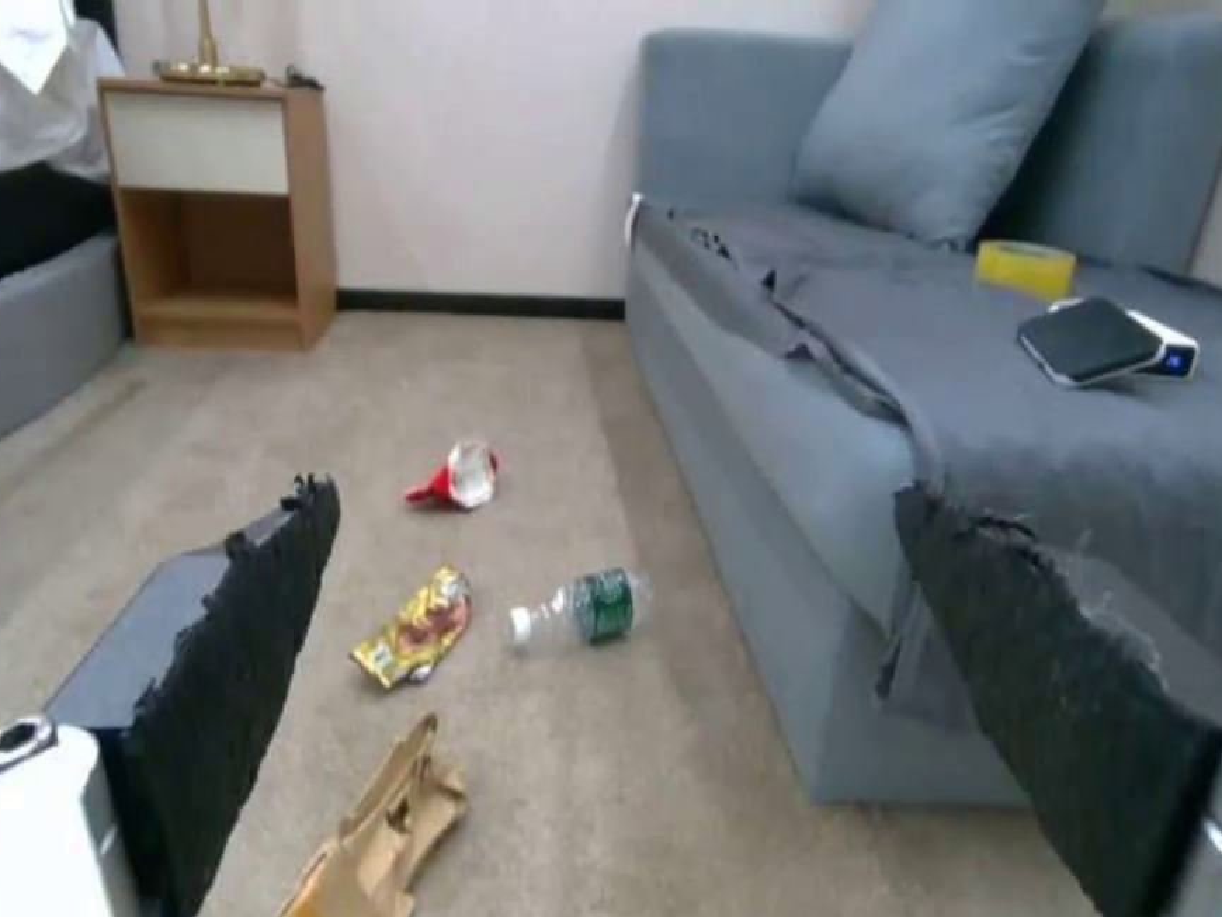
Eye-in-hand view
true distance the green label @ <603, 594> to the paper bag @ <350, 903> = 16in
width of the green label in scene = 3in
the green label depth from viewpoint = 32in
